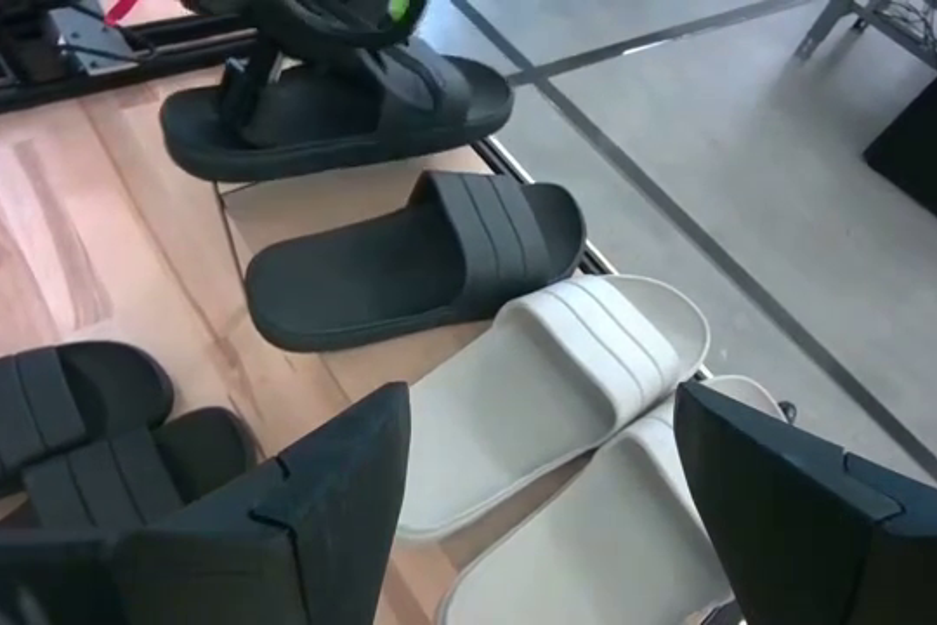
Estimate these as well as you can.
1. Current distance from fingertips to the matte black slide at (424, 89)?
340 millimeters
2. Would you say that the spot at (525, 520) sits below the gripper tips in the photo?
yes
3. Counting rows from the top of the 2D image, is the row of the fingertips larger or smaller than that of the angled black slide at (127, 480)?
smaller
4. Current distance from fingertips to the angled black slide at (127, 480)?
384 millimeters
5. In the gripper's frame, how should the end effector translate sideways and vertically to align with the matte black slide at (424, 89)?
63 millimeters to the left; 63 millimeters up
